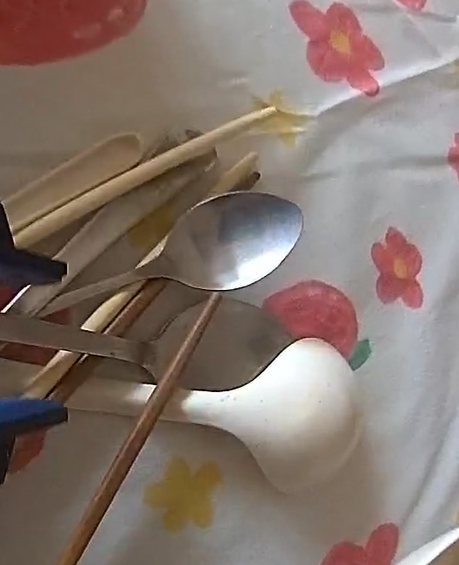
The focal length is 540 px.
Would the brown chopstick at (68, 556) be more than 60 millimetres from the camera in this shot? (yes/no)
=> Yes.
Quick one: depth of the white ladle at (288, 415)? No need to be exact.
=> 163 millimetres.
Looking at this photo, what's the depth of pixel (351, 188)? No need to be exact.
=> 223 millimetres.
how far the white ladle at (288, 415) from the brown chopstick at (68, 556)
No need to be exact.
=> 80 millimetres.
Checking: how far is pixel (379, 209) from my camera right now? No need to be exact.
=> 230 millimetres.
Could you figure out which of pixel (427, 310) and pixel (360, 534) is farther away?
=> Pixel (427, 310).
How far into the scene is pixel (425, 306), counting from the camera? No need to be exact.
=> 236 millimetres.
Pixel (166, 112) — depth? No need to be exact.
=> 183 millimetres.
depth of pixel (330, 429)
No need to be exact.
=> 169 millimetres.
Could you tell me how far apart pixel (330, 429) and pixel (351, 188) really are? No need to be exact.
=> 105 millimetres.
